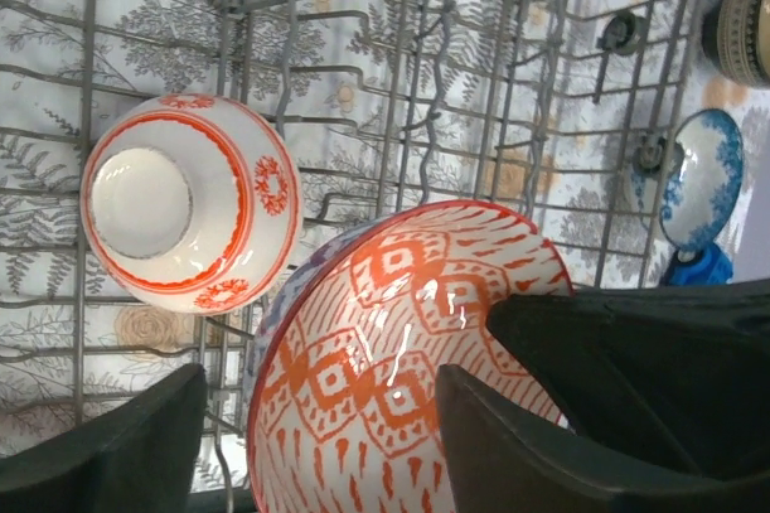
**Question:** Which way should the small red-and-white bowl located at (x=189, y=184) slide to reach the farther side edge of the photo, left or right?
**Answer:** right

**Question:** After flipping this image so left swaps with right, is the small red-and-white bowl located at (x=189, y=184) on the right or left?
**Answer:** right

